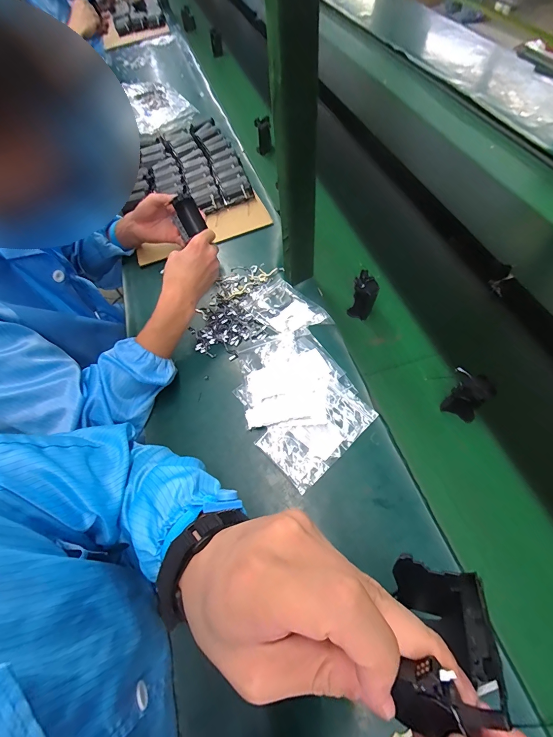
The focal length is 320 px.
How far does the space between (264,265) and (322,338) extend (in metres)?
0.203

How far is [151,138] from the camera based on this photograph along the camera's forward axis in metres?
0.831

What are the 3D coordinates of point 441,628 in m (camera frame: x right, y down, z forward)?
(0.097, 0.153, 0.190)

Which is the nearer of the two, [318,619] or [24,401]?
[318,619]

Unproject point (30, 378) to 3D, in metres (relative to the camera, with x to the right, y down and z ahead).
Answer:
(-0.326, 0.013, 0.430)

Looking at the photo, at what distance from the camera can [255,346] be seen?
53.8 cm

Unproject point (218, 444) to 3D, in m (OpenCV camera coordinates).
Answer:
(-0.085, 0.111, 0.471)

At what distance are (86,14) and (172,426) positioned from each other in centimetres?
141.5

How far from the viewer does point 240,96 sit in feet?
3.322

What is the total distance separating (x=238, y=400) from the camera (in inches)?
19.64

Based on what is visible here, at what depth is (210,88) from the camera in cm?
94.7

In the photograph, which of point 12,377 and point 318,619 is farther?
point 12,377

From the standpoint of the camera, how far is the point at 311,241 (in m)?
0.522

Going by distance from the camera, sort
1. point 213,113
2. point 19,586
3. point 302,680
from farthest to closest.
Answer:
point 213,113
point 19,586
point 302,680

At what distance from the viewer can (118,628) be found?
275 mm

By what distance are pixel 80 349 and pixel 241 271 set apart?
0.337 meters

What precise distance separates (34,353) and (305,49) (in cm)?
48.3

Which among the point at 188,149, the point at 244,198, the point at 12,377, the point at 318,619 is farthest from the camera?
the point at 188,149

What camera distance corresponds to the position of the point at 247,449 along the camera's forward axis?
18.19 inches

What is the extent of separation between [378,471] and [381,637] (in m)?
0.332

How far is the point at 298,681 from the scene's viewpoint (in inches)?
5.82

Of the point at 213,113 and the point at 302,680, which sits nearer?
the point at 302,680

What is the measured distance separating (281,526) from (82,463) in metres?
0.242
